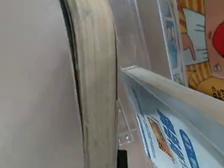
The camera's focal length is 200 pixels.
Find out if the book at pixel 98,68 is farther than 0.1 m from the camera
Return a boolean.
false
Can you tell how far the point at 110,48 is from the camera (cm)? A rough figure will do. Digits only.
7
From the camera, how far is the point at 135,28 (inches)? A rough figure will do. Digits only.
14
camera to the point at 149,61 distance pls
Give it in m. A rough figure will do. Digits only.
0.38
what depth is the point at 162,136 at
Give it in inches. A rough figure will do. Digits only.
9
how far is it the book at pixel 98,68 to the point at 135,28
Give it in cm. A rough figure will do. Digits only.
30
